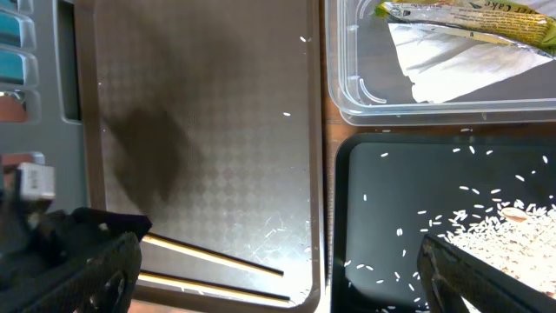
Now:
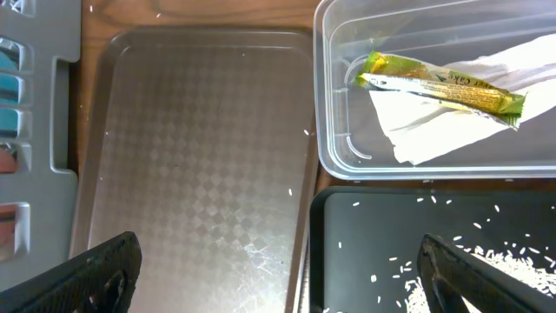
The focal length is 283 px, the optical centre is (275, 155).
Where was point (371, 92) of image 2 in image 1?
[391, 25]
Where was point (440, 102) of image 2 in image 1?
[472, 34]
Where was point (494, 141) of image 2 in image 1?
[531, 78]
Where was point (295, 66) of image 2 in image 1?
out of view
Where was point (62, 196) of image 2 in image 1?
[75, 145]
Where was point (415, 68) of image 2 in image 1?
out of view
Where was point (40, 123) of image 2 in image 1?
[45, 71]
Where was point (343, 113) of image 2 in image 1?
[359, 52]
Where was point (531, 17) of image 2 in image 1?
out of view
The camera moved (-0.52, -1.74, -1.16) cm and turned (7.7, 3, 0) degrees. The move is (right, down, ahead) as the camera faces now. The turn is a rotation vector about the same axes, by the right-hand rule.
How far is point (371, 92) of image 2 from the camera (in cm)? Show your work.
Match in image 1: (391, 25)
Lens distortion: small
With the camera's turn undone = (391, 25) rotated by (-7.7, -3, 0) degrees = (369, 71)
Parallax in y = 71 - 92 = -21 px
Pixels from centre = 71 - 155 = -84 px
Depth = (focal length * move down - pixels from centre * move ahead) / parallax = (283 * (-1.74) - (-84) * (-1.16)) / (-21) = (-492.42 - 97.44) / (-21) = -589.86 / (-21) = 28.1 cm
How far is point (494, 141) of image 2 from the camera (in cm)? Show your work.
Match in image 1: (531, 78)
Lens distortion: small
With the camera's turn undone = (531, 78) rotated by (-7.7, -3, 0) degrees = (499, 120)
Parallax in y = 120 - 141 = -21 px
Pixels from centre = 120 - 155 = -35 px
Depth = (focal length * move down - pixels from centre * move ahead) / parallax = (283 * (-1.74) - (-35) * (-1.16)) / (-21) = (-492.42 - 40.6) / (-21) = -533.02 / (-21) = 25.4 cm
